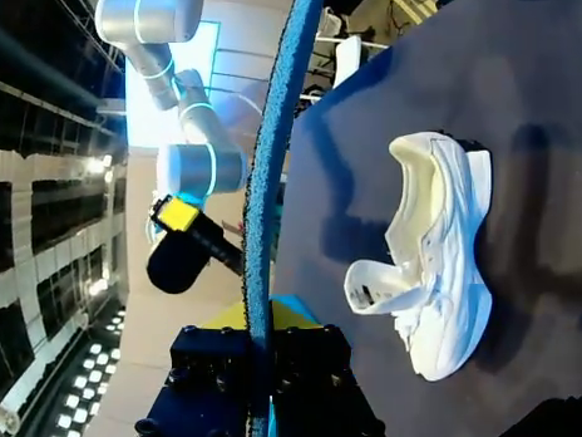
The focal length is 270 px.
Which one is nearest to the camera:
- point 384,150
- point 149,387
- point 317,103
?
point 384,150

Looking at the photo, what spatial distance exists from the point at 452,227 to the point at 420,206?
79 mm

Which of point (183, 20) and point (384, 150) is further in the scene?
point (384, 150)

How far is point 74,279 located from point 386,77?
7245 mm

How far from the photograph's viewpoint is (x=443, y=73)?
1.013 ft

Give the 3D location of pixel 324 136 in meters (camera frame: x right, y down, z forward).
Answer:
(0.101, -0.240, 0.752)

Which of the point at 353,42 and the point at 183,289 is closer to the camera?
the point at 183,289

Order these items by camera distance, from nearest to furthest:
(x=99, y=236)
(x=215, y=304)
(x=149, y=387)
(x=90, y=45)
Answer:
(x=149, y=387), (x=215, y=304), (x=90, y=45), (x=99, y=236)

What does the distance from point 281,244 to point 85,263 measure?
676.2cm

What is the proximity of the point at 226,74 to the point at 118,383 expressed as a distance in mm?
2925

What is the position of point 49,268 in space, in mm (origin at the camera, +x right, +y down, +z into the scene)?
(-5107, 1214, 3863)

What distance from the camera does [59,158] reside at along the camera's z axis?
395.7 cm

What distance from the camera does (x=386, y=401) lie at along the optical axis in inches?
13.85

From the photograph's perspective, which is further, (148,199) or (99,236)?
(99,236)

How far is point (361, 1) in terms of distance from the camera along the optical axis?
1839mm

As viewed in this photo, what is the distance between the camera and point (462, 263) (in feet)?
0.727

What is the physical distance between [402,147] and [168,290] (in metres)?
0.321

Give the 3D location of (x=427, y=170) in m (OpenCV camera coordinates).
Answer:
(0.170, -0.056, 0.295)

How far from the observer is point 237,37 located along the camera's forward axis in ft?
6.433

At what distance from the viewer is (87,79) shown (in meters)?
4.078

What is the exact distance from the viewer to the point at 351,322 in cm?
51.7

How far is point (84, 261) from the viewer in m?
5.197

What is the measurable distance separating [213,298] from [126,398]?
1.437 meters
